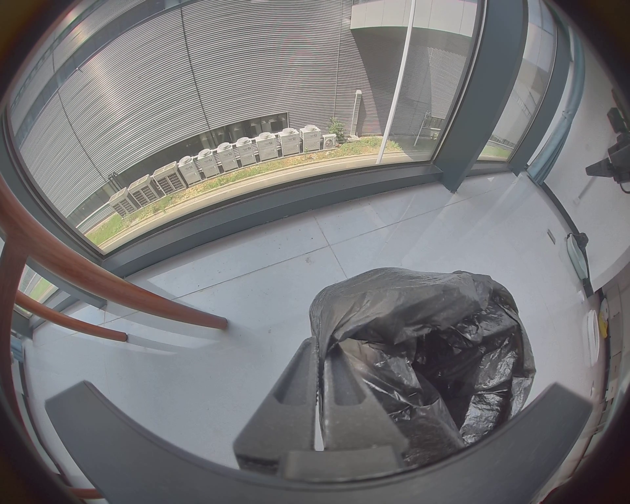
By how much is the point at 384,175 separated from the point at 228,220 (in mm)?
535

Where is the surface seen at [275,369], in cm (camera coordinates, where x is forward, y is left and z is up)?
(30.3, 8.0, -24.2)

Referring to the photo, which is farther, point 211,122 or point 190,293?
point 190,293

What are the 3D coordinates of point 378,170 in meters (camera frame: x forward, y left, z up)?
(0.564, -0.234, 0.297)

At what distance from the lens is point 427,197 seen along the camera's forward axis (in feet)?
1.94

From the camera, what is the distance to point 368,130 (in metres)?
0.45

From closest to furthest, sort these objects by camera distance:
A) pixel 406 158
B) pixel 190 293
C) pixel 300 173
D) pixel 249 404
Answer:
pixel 249 404 < pixel 190 293 < pixel 300 173 < pixel 406 158

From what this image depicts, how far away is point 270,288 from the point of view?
1.299ft

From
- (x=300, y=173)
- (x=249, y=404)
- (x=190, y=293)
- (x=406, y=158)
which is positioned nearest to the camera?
(x=249, y=404)

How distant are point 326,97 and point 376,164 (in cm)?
31.5

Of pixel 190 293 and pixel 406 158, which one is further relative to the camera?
pixel 406 158

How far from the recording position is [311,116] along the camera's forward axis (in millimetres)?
364

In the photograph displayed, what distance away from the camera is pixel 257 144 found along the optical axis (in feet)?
1.23

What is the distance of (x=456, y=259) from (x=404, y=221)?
0.696ft

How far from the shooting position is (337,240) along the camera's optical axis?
1.543ft

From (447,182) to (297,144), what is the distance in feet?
2.25

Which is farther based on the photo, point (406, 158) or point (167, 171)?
point (406, 158)

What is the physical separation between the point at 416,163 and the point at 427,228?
33.1cm

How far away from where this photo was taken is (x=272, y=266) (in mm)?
425

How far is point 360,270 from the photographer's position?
435 mm

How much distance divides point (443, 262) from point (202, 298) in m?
0.68

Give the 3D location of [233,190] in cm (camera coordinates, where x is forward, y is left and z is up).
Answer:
(44.8, 23.5, 17.9)

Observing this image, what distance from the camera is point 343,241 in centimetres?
46.8
